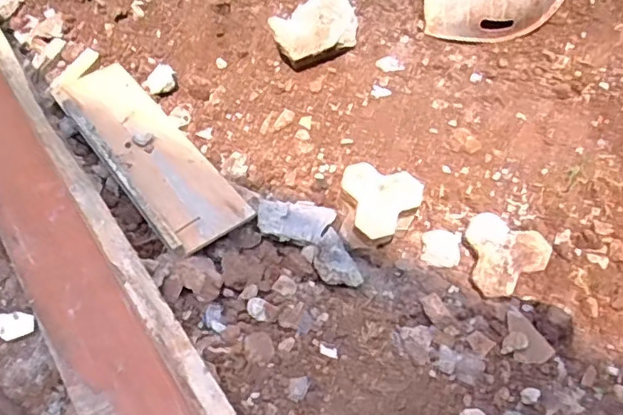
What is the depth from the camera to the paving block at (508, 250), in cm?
137.6
